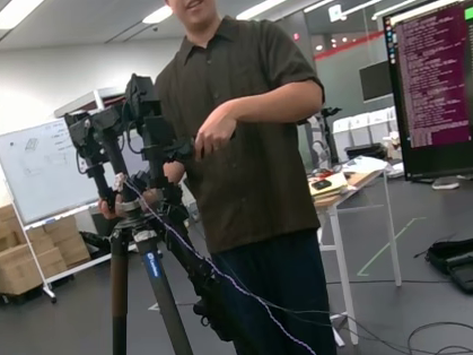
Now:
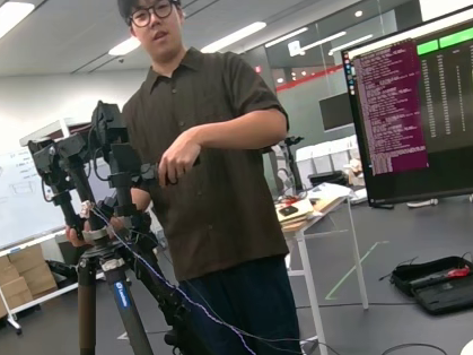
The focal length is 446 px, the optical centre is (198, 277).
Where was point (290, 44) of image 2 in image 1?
[331, 9]
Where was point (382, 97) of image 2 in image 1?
[424, 69]
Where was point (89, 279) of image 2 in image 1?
[122, 250]
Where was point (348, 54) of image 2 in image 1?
[390, 20]
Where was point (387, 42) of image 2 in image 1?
[433, 6]
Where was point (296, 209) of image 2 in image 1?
[329, 183]
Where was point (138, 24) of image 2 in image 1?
out of view
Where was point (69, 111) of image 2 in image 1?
[103, 81]
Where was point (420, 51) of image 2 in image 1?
[468, 15]
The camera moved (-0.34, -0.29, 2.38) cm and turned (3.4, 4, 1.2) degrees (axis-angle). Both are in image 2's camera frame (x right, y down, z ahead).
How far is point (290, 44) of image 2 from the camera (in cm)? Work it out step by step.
Match in image 1: (331, 9)
Lens distortion: small
With the camera's turn undone = (331, 9) rotated by (-3.4, -4, -1.2) degrees = (289, 46)
Parallax in y = 46 - 44 = 2 px, too small to triangulate
Estimated depth ~ 515.4 cm
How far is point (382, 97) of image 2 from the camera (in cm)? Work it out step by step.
Match in image 1: (424, 69)
Lens distortion: small
With the camera's turn undone = (424, 69) rotated by (-3.4, -4, -1.2) degrees = (377, 102)
Parallax in x = 377 - 382 = -5 px, too small to triangulate
Estimated depth ~ 150.5 cm
